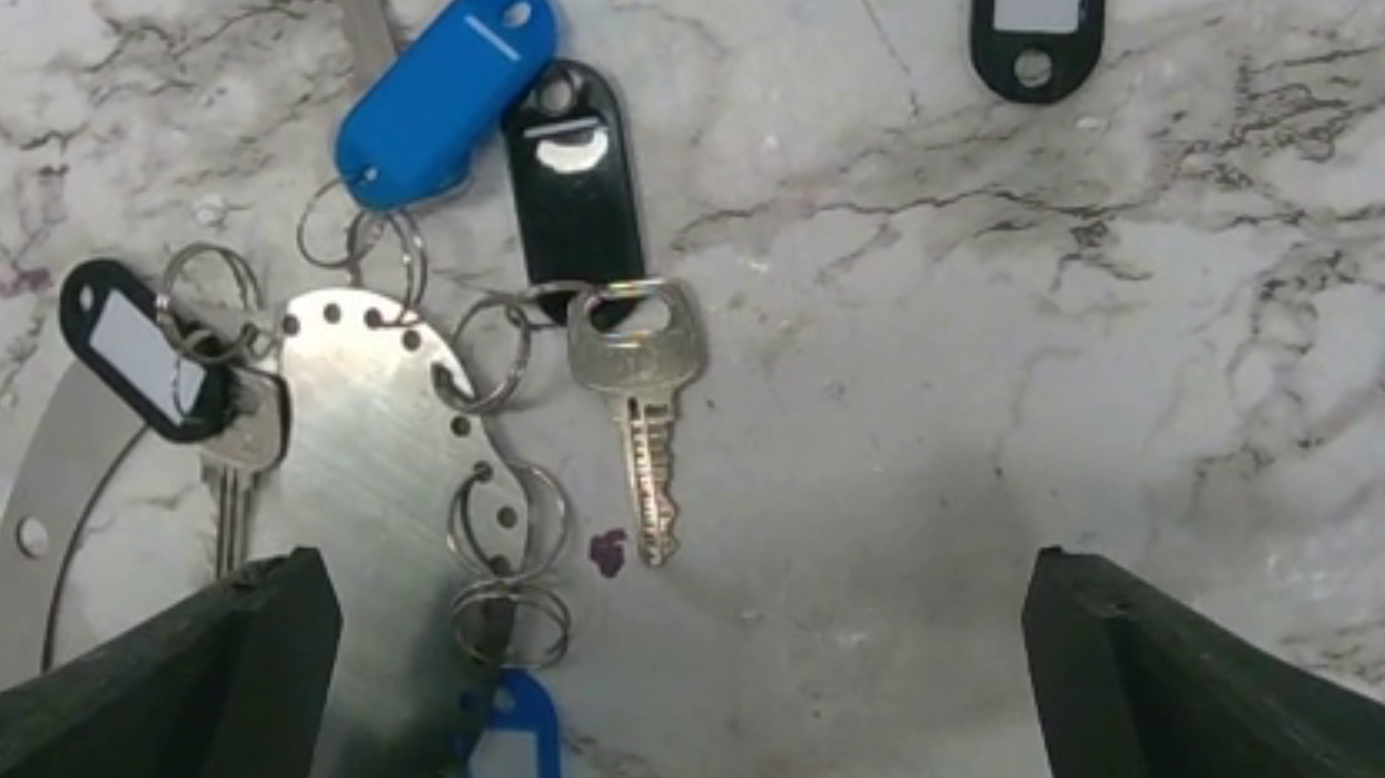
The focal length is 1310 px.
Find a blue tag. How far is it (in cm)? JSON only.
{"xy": [405, 141], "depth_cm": 23.2}
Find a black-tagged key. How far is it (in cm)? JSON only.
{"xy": [108, 308], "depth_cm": 26.7}
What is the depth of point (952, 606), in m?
0.233
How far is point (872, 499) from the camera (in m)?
0.234
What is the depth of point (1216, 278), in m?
0.214
